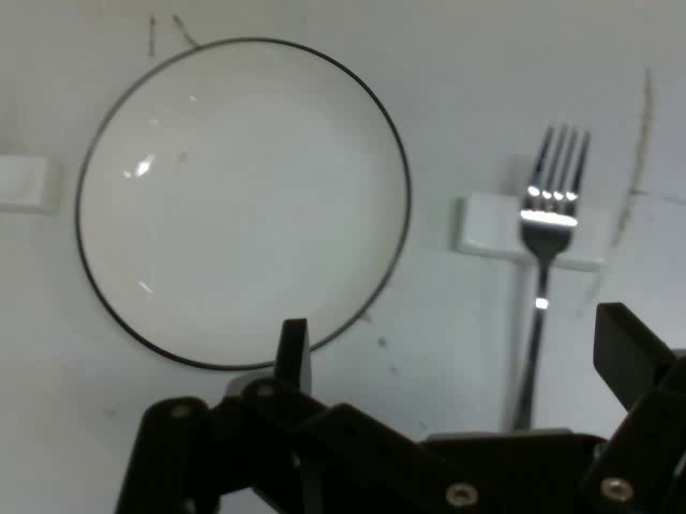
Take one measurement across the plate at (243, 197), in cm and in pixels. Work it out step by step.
Actual size ≈ 18.3 cm
Edges: (83, 259), (401, 146)
Size in the image = √((401 − 83)² + (259 − 146)²) = 337 px
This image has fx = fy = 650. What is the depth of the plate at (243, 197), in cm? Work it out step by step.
Distance from the camera = focal length × actual size / size in the image = 650 × 18.3 / 337 = 35.3 cm
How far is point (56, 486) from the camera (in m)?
0.359
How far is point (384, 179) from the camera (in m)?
0.365
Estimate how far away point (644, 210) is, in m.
0.353
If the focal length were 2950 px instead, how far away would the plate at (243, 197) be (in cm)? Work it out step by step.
Distance from the camera = focal length × actual size / size in the image = 2950 × 18.3 / 337 = 160.2 cm
